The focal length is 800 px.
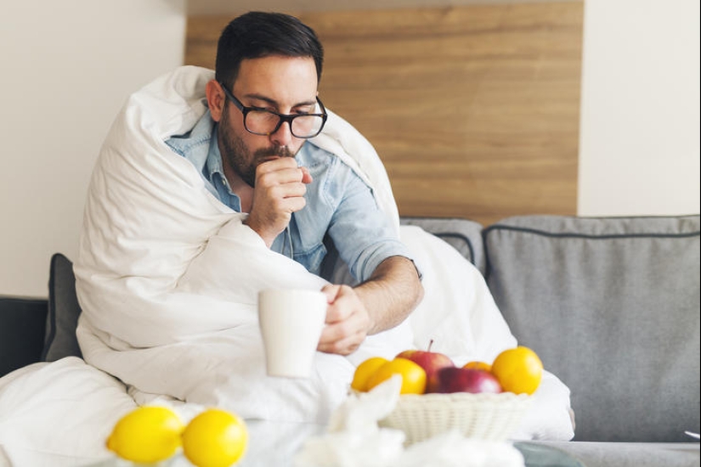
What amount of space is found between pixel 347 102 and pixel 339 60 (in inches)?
5.1

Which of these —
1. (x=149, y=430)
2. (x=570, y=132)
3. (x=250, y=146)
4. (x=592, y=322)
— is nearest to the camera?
(x=149, y=430)

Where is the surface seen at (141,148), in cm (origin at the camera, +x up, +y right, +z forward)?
(16, -38, 147)

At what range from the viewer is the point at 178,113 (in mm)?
1621

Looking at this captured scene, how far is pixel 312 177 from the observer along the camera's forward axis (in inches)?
65.1

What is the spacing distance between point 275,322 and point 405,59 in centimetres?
165

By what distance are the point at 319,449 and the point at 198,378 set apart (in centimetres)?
60

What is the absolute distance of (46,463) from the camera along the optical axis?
45.3 inches

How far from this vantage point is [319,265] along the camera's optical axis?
1683 mm

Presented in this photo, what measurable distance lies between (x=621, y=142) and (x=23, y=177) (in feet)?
5.22

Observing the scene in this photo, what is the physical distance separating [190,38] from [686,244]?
63.0 inches

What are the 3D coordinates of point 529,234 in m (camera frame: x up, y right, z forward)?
(0.00, 0.45, 2.01)

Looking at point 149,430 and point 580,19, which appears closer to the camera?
point 149,430

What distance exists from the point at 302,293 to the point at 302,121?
82 centimetres

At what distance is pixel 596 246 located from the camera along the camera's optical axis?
196 centimetres

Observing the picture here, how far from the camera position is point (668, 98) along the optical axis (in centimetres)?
222

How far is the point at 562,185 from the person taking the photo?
226 centimetres

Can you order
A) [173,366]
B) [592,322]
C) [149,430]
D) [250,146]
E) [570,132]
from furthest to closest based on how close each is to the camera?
[570,132] > [592,322] > [250,146] > [173,366] > [149,430]

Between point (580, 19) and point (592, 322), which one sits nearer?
point (592, 322)

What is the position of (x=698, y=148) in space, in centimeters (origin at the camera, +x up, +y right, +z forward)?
(24, 96, 221)

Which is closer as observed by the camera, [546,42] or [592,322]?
[592,322]

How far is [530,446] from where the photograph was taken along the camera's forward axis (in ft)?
3.02

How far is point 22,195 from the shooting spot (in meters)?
1.98
